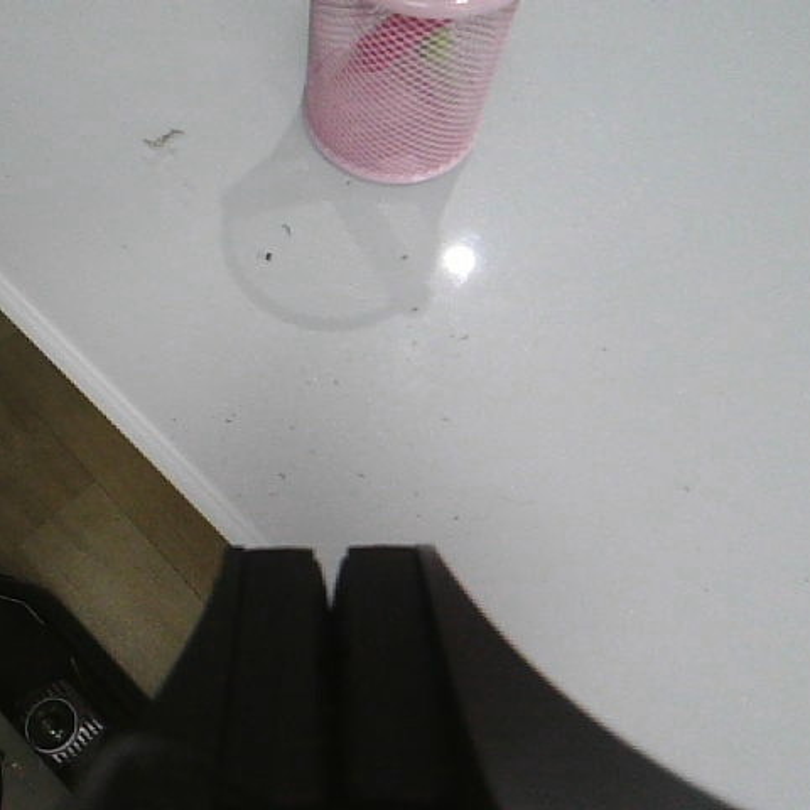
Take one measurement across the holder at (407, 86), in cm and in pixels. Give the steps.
Physical span ≈ 7.8 cm
Edges: (304, 91), (488, 91)
Apparent span = 488 - 304 = 184 px
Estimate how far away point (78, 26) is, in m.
0.392
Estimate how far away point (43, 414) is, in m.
1.146
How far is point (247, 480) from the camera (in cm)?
31.3
